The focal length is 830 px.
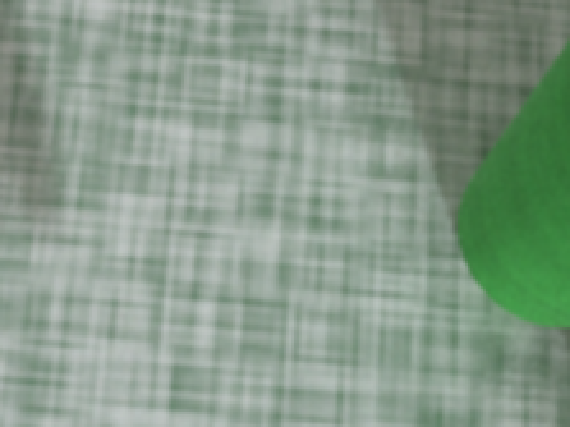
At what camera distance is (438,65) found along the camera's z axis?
22.2 cm

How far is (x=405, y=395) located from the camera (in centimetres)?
19.5

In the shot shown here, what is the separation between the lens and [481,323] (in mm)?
203

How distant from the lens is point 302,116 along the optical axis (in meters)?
0.21

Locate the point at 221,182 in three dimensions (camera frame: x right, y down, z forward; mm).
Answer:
(-16, -7, 204)

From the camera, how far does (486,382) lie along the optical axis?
19.9 cm

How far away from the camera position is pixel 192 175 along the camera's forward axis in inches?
8.03

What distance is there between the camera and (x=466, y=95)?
0.724 ft

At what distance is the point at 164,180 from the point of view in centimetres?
20.3

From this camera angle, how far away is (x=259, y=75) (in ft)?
0.70
